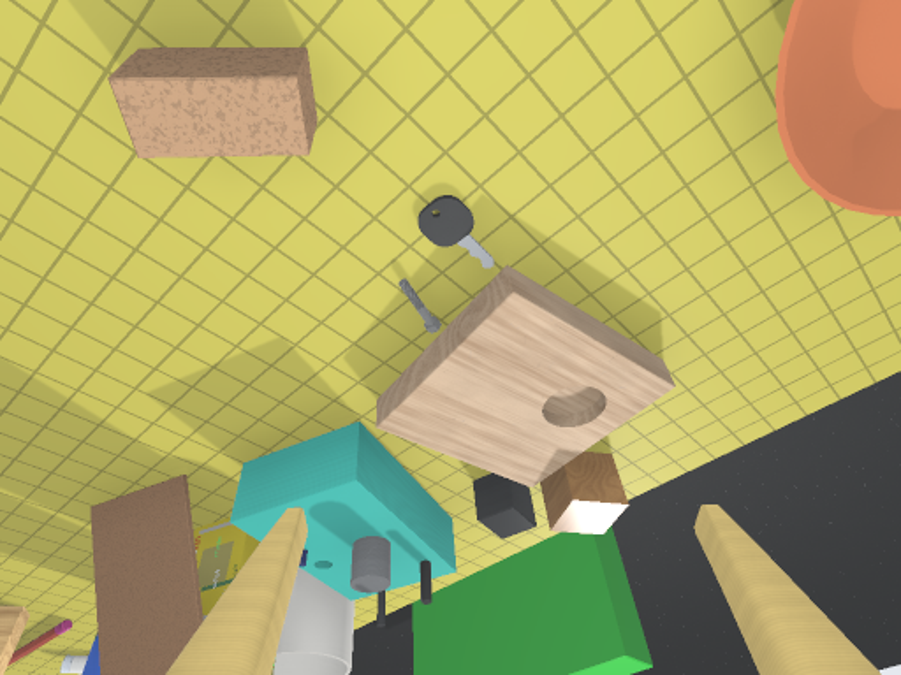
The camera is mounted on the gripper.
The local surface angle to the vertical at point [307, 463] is 0°.
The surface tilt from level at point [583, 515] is 0°.
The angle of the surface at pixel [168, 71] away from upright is 2°.
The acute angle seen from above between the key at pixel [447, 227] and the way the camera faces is 36°.
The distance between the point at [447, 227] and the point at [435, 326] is 6 cm.
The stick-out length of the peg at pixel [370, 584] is 3 cm.
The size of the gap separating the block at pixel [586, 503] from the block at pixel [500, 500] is 1 cm.
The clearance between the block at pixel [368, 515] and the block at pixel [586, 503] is 8 cm.
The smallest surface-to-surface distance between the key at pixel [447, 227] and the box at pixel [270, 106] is 6 cm.
